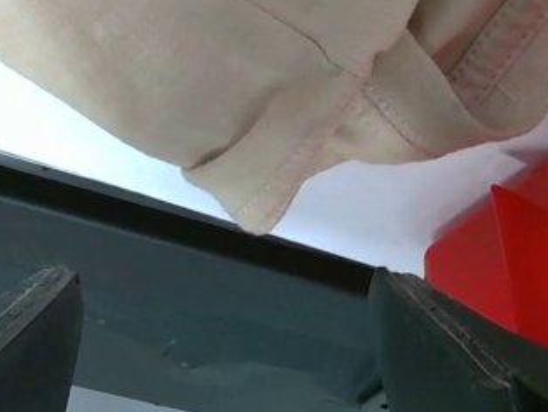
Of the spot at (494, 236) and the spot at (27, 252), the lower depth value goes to the spot at (494, 236).
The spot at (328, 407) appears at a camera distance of 13 inches.
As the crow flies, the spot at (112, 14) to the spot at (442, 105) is 3 inches.
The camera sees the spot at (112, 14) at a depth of 6 inches.
